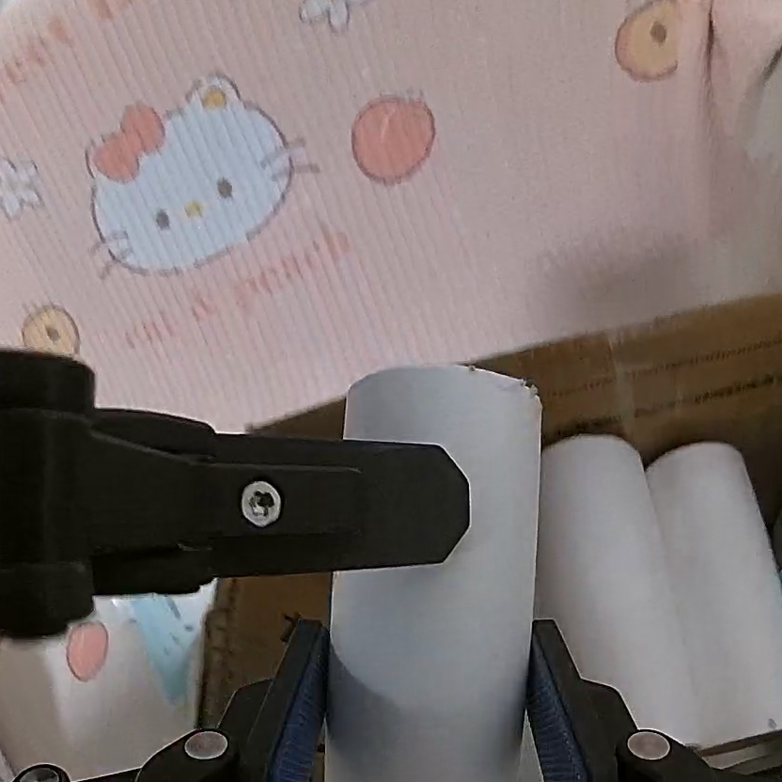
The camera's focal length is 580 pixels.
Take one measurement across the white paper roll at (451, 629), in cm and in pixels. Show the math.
Real span ≈ 3.9 cm
Endpoints: (331, 622), (530, 635)
Span in the image = √((530 - 331)² + (635 - 622)²) = 199 px
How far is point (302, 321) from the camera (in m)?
0.426
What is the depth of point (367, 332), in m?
0.425
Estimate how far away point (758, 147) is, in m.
0.305
